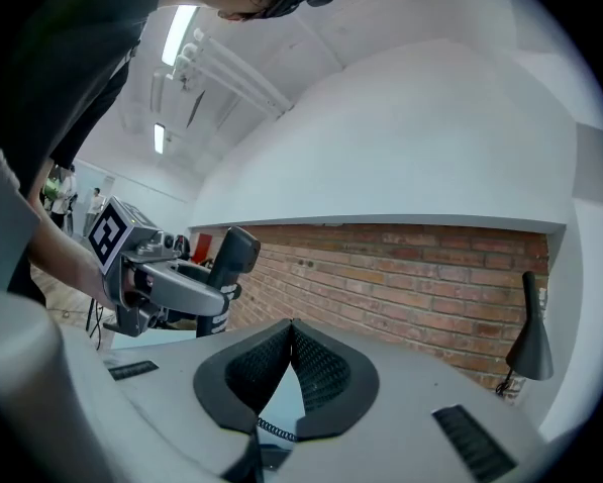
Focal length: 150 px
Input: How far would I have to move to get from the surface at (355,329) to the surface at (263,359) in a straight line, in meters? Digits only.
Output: 0.64
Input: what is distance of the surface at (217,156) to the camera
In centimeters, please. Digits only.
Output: 281
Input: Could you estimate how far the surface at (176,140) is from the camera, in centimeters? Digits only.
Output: 231
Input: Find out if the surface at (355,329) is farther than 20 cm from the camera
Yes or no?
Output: Yes.
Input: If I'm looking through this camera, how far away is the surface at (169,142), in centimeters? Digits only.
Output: 225
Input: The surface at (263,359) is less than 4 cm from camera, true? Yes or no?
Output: No.
